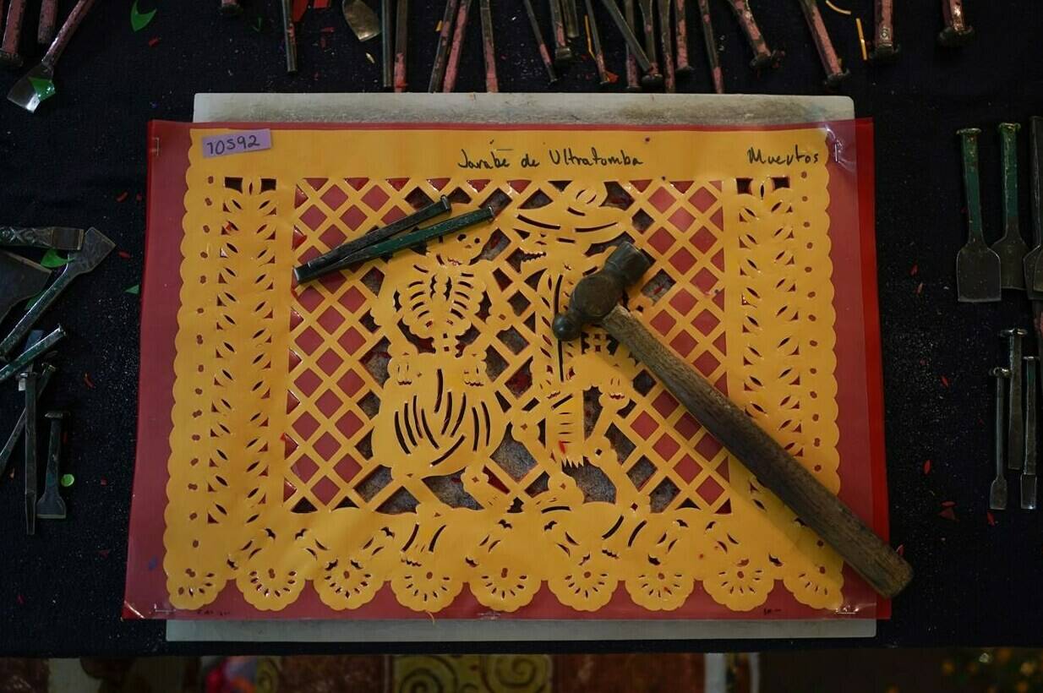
Distance from the pink label sticker at column 236, row 143 to the scattered hand tool at column 728, row 421? Reply in plain English.
=> Straight-line distance, the scattered hand tool at column 728, row 421 to the pink label sticker at column 236, row 143: 43.7 centimeters.
Depth reading at the scattered hand tool at column 728, row 421? Reply in plain English.
=> The scattered hand tool at column 728, row 421 sits 89.8 centimeters from the camera.
From the camera, how far is the pink label sticker? Reply in plain English.
=> The pink label sticker has a depth from the camera of 94.3 centimeters.
is the metal hammer head further away than 200 centimeters from cam
=> no
what is distance of the point at column 656, row 289 to the camera
Reply in plain English.
=> In this image, the depth of the point at column 656, row 289 is roughly 94.0 centimeters.
Depth reading at the point at column 199, row 153? Reply in plain English.
=> From where the picture was taken, the point at column 199, row 153 is about 94.3 centimeters away.
Distance of the point at column 571, row 533 from the lens? Reply in plain English.
=> Along the camera's viewing axis, the point at column 571, row 533 is 91.1 centimeters out.
Find the depth of the point at column 18, row 404. Reply in plain English.
=> Measured from the camera, the point at column 18, row 404 is 94.3 centimeters away.
